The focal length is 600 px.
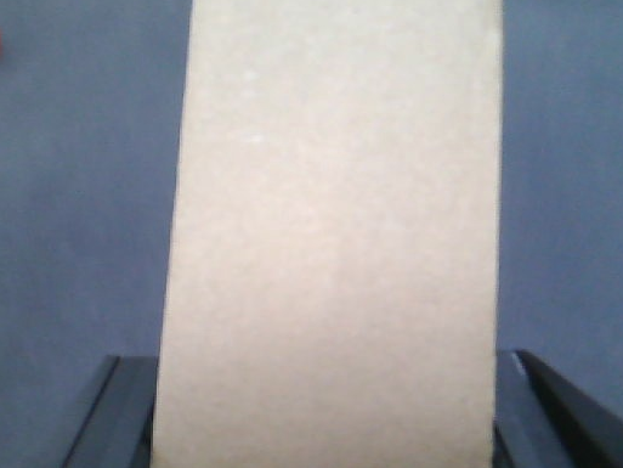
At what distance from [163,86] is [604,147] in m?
0.457

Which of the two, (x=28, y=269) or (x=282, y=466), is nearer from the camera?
(x=282, y=466)

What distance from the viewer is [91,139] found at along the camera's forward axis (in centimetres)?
60.4

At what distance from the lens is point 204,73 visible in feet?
0.292

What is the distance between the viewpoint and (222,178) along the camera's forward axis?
0.087m

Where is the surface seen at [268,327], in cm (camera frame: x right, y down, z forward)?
(-0.6, 1.3, 8.3)

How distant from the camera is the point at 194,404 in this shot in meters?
0.083

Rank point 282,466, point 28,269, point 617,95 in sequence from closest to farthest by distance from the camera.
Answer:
1. point 282,466
2. point 28,269
3. point 617,95

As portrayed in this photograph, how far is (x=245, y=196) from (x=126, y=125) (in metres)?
0.571

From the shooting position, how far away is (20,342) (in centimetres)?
44.2

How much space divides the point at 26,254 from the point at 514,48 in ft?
1.815

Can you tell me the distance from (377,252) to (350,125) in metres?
0.019

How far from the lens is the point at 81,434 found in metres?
0.083

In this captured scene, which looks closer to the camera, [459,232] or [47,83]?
[459,232]

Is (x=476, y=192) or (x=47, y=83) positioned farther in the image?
(x=47, y=83)

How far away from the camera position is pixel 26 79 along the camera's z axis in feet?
2.238

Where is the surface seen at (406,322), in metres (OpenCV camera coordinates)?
(0.013, 0.012, 0.083)

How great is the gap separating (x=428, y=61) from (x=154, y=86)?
62.6cm

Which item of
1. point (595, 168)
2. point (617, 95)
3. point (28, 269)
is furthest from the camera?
point (617, 95)

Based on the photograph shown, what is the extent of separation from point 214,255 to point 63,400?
0.376 meters

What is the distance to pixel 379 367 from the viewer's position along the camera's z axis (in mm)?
82

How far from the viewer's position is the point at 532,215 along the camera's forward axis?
0.513m

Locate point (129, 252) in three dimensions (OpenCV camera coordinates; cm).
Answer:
(-15.1, 1.5, 49.9)
